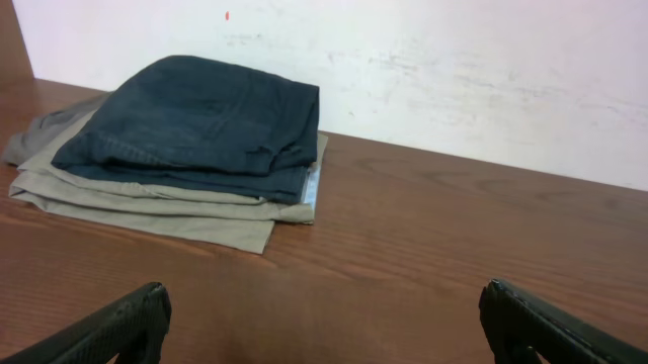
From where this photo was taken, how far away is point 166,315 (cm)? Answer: 9.5
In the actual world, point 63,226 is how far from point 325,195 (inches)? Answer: 11.1
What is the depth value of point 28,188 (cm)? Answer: 33.0
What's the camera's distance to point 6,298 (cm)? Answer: 24.6
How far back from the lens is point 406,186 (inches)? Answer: 19.3
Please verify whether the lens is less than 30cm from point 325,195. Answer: No.
